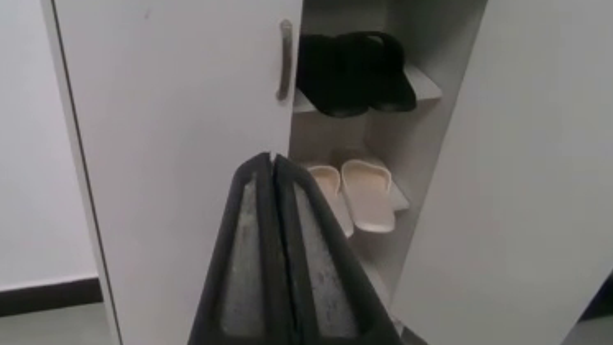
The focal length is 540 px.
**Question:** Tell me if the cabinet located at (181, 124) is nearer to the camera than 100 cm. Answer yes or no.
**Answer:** yes

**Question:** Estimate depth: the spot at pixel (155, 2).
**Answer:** about 48.9 cm

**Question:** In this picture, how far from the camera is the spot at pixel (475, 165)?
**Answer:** about 75.5 cm

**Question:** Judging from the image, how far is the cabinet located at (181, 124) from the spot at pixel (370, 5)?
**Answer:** about 44.7 cm

